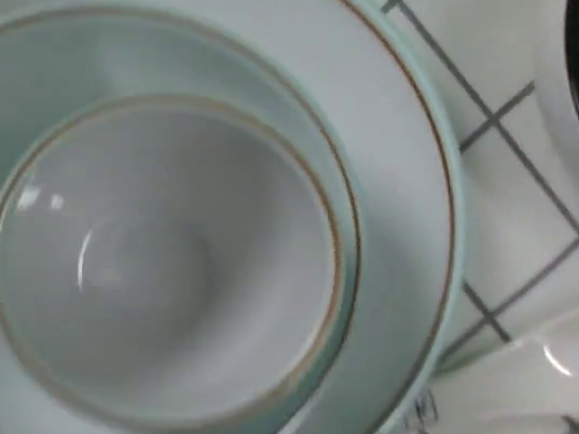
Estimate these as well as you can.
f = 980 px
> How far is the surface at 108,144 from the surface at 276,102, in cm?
5.5 cm.
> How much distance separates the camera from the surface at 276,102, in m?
0.237 m.
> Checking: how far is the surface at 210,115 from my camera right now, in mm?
193 mm.
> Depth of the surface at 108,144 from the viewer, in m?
0.195 m.
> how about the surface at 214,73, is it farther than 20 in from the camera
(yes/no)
No.
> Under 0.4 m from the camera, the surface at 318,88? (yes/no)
Yes.
